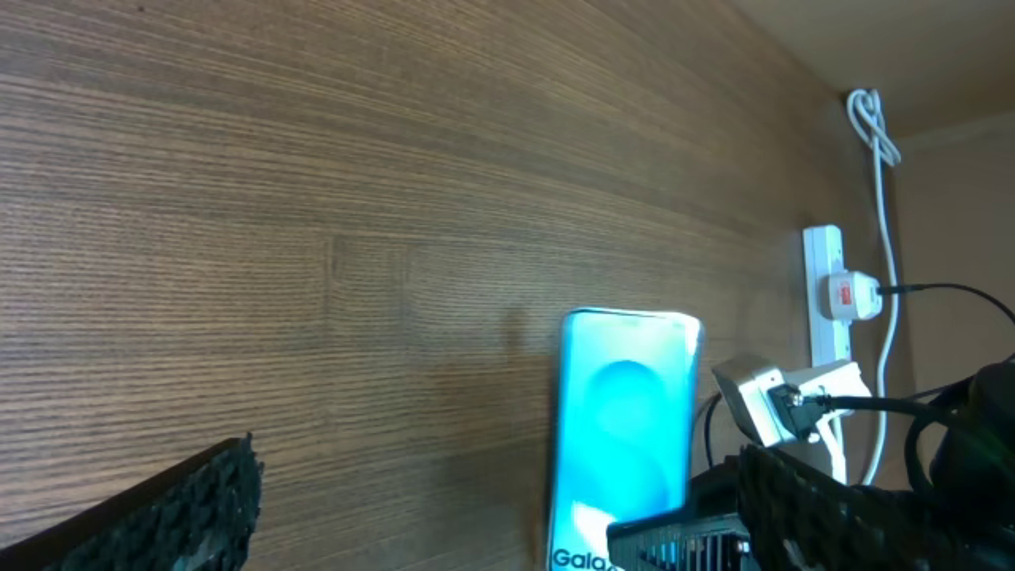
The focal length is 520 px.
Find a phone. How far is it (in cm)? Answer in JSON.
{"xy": [628, 349], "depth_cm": 25.6}
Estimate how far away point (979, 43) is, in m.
0.60
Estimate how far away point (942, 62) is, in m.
0.64
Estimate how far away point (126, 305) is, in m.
0.17
